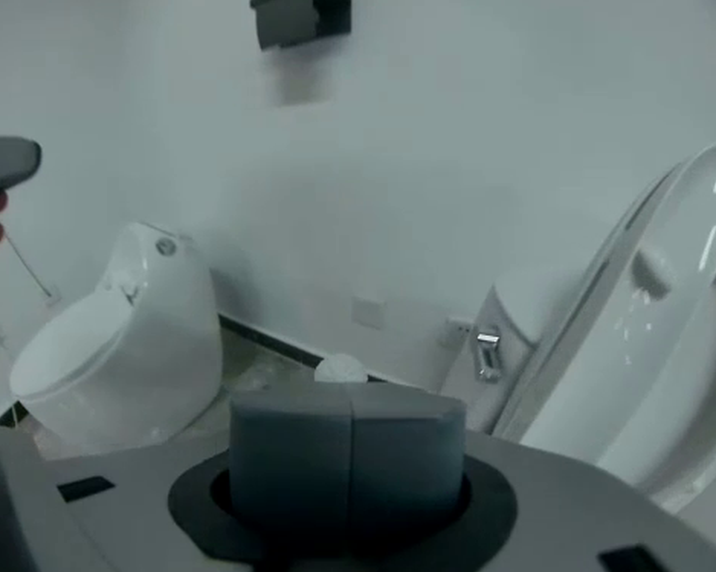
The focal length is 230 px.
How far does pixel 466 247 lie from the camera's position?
1.468 feet

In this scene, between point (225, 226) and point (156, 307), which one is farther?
point (225, 226)

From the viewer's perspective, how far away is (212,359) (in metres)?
0.637

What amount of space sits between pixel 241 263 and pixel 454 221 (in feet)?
2.103

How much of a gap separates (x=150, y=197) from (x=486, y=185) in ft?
4.025

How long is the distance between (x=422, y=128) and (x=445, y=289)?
1.090ft

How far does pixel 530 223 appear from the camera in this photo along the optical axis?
0.379m

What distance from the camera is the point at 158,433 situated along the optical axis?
0.471 m

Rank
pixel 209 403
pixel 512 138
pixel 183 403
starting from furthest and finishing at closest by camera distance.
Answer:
1. pixel 209 403
2. pixel 183 403
3. pixel 512 138

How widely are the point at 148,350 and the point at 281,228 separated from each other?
462mm

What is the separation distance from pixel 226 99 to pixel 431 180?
0.584 m

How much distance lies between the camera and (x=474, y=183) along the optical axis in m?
0.392

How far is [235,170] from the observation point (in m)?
0.568

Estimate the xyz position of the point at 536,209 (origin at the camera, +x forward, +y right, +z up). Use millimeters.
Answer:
(365, 333, 145)

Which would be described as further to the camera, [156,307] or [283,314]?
[283,314]

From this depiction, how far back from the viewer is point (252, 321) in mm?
834

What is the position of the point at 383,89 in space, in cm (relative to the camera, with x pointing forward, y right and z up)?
(37.3, 5.4, 38.1)

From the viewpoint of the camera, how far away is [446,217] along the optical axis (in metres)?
0.438

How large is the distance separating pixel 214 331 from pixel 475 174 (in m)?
0.785

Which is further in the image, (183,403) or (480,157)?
(183,403)

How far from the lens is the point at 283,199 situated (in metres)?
0.557

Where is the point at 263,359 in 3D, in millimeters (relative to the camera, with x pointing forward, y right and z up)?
(838, -373, -289)

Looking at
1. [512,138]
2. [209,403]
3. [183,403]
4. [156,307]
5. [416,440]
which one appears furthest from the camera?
[209,403]
